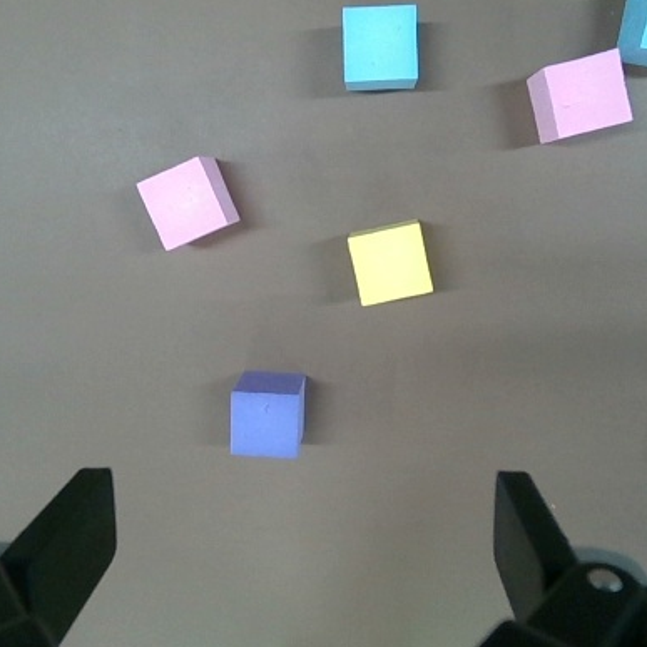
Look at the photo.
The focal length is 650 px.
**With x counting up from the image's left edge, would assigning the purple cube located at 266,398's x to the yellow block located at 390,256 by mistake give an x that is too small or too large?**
too small

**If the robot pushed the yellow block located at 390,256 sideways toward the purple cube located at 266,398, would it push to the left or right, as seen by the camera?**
left

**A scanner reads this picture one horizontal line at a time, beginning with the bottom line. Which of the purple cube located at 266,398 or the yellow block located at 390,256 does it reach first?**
the purple cube

